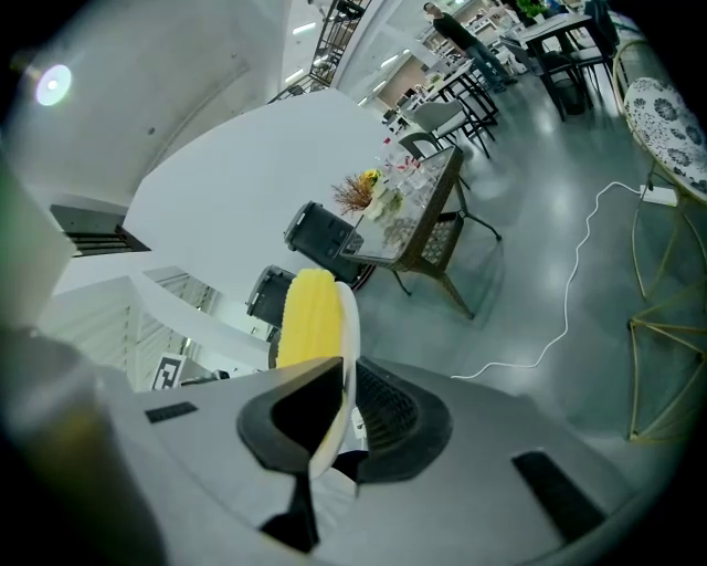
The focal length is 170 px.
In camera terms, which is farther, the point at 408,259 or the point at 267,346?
the point at 267,346

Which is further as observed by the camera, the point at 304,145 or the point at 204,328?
the point at 304,145

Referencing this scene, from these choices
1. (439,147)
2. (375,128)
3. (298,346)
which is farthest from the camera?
(375,128)

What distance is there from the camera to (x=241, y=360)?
1.415 metres

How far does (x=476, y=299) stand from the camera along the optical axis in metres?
0.817

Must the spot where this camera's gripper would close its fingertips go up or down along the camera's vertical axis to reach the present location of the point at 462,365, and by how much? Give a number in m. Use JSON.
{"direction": "down", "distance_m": 0.394}

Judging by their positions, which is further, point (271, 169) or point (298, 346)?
point (271, 169)

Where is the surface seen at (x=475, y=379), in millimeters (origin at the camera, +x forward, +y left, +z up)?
(620, -593, -483)

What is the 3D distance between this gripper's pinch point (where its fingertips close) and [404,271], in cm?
49.4

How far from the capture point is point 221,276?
2.005 metres

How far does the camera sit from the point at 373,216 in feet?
2.747

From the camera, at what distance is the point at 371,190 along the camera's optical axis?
0.778 metres

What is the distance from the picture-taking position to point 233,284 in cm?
207.5

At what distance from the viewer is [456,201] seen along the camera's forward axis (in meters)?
1.246

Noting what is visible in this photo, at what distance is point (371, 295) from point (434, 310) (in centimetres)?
75.3

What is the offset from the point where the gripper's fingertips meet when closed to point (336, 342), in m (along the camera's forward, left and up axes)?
(0.012, 0.005, 0.006)

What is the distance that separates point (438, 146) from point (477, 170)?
462 mm

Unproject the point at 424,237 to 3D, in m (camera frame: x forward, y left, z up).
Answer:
(0.523, -0.243, 0.140)

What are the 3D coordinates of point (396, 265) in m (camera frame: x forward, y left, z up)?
(0.544, -0.147, 0.044)

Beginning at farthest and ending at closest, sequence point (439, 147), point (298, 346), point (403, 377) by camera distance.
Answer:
point (439, 147) → point (298, 346) → point (403, 377)

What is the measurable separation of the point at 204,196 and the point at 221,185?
0.280 m

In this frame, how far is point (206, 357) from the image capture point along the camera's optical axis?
9.883 ft

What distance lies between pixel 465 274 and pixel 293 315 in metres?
1.122

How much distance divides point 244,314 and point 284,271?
325.9 centimetres

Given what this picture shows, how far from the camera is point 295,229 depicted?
1605mm

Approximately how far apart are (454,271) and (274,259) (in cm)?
208.9

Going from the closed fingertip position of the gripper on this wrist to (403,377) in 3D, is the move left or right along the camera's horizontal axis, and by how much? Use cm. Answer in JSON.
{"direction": "right", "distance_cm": 3.3}
